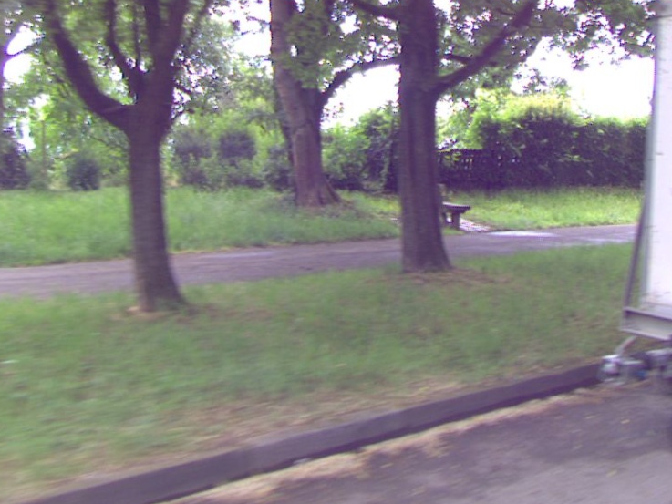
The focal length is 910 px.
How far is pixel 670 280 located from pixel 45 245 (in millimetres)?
9613

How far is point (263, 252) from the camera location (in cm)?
1339

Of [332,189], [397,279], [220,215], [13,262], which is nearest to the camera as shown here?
[397,279]

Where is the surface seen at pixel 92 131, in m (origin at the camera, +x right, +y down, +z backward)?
(-7.06, -3.35, -25.90)

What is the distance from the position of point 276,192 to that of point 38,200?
4901mm

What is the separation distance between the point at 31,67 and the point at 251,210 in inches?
388

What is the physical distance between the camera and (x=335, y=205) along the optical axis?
17836 millimetres

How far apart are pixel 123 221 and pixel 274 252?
329 cm

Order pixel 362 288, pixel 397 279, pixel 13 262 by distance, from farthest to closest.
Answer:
pixel 13 262
pixel 397 279
pixel 362 288

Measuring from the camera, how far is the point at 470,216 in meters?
20.1

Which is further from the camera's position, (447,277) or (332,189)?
(332,189)

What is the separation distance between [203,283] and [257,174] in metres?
12.4

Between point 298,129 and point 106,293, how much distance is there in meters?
9.53

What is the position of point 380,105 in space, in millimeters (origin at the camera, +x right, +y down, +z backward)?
(461, -1465, -9280)

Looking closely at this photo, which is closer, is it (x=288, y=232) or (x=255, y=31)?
(x=288, y=232)

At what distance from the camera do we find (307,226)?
1590 cm

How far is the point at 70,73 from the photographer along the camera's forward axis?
6870 millimetres

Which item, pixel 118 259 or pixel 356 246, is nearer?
pixel 118 259

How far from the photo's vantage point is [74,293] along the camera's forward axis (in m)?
8.41

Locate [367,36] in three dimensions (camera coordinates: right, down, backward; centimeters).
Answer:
(42, -284, -1217)

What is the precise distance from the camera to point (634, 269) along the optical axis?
5.88m

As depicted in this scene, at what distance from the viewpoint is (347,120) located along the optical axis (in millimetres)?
22544

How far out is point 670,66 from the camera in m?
5.60
